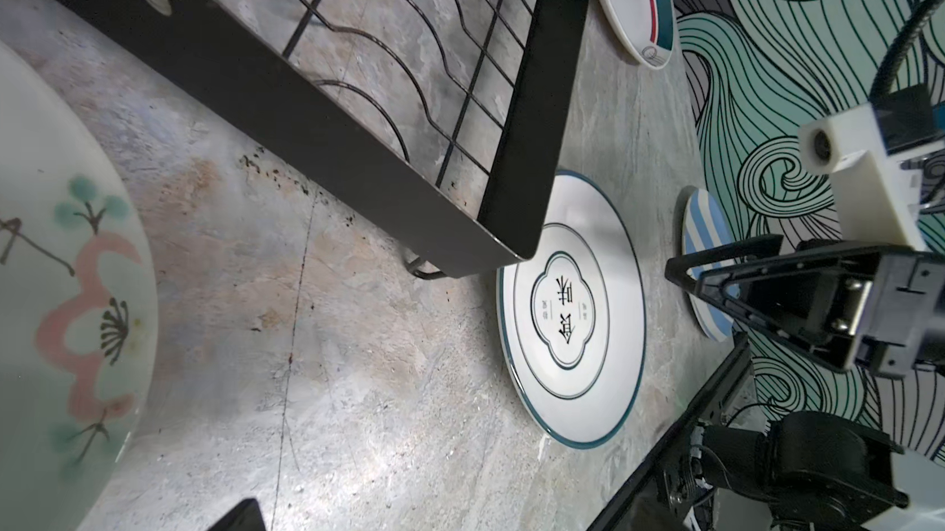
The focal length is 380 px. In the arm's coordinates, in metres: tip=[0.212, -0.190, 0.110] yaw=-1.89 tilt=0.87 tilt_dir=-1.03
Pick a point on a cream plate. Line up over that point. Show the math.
Cream plate: pixel (0, 300)
Where the gripper would land: (302, 443)
Gap right in the picture ≈ -0.097 m
Gap up in the picture ≈ 0.053 m
Picture right, in the arm's axes = (cos(yaw), sin(yaw)) = (cos(-1.89), sin(-1.89)) = (-0.314, -0.949)
Picture up, in the arm's axes = (-sin(yaw), cos(yaw)) = (0.949, -0.314)
Move = gap right * picture right + gap up * picture up = -0.097 * (-0.314, -0.949) + 0.053 * (0.949, -0.314) = (0.081, 0.075) m
Target = tip + move = (0.212, -0.190) + (0.081, 0.075) = (0.293, -0.115) m
Distance to move = sqrt(0.081^2 + 0.075^2) = 0.110 m
Lined up already (within 0.02 m)? 0.110 >= 0.02, so no
